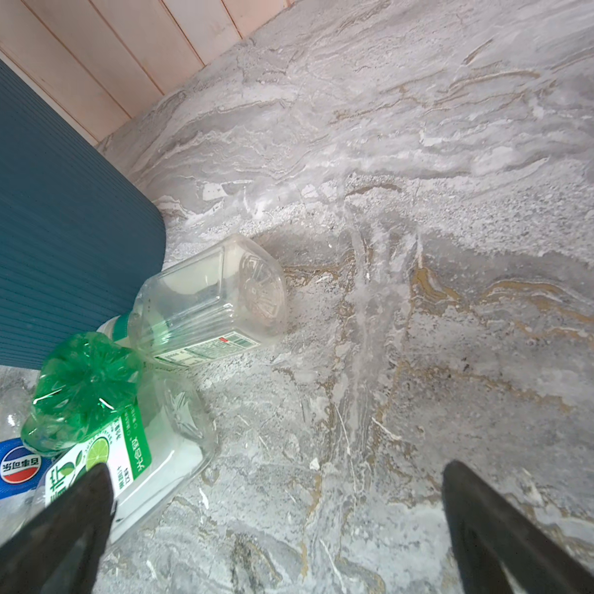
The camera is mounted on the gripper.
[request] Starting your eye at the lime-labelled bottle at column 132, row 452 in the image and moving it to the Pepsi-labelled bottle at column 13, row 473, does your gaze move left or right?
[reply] left
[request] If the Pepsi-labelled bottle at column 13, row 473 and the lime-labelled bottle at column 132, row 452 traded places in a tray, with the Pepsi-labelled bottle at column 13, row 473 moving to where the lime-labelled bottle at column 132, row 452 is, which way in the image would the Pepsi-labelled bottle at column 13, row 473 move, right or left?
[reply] right
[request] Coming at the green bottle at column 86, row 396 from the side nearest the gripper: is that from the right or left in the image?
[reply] right
